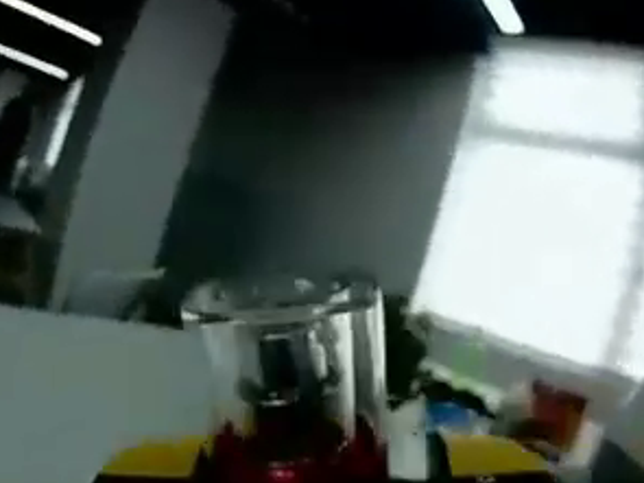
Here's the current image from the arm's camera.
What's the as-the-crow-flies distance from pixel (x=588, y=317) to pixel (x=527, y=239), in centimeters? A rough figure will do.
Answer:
Straight line: 56 cm.
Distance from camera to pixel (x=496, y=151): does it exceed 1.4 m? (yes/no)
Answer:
Yes
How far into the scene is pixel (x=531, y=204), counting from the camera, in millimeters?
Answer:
Close to 2414 mm.
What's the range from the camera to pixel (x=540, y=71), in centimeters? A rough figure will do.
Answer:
I'd say 246 cm.
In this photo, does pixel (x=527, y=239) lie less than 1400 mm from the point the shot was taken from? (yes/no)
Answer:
No
